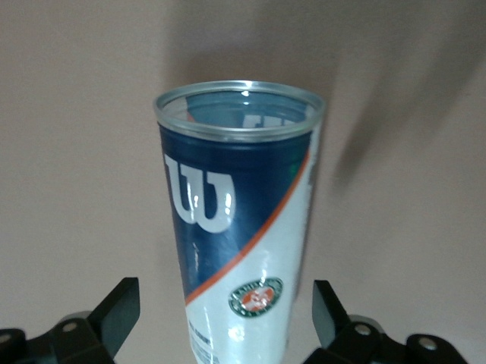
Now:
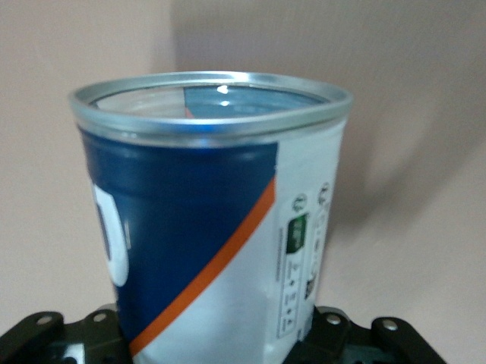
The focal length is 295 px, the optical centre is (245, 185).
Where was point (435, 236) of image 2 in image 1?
[384, 169]
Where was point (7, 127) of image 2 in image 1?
[21, 86]
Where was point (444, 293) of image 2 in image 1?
[393, 218]
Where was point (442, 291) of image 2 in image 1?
[392, 216]
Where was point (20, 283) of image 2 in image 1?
[39, 228]
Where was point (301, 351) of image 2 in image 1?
on the gripper
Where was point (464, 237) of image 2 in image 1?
[406, 169]
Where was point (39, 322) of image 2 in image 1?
on the gripper
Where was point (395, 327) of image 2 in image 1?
on the gripper
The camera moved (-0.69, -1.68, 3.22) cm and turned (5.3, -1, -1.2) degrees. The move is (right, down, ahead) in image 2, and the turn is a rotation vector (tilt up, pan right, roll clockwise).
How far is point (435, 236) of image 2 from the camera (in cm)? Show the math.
In image 1: (384, 169)
Lens distortion: small
Corrected for the turn = (384, 169) rotated by (-5.3, 1, 1.2) degrees = (390, 199)
Disparity in x = 390 - 435 = -45 px
Pixels from centre = 390 - 245 = 145 px
Depth = (focal length * move right - pixels from centre * move ahead) / disparity = (295 * (-0.69) - 145 * 3.22) / (-45) = (-203.55 - 466.9) / (-45) = -670.45 / (-45) = 14.9 cm
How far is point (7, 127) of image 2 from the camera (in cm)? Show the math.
In image 1: (21, 86)
Lens distortion: small
Corrected for the turn = (21, 86) rotated by (-5.3, 1, 1.2) degrees = (37, 112)
Disparity in x = 37 - 7 = 30 px
Pixels from centre = 37 - 245 = -208 px
Depth = (focal length * move right - pixels from centre * move ahead) / disparity = (295 * (-0.69) - (-208) * 3.22) / 30 = (-203.55 - (-669.76)) / 30 = 466.21 / 30 = 15.5 cm
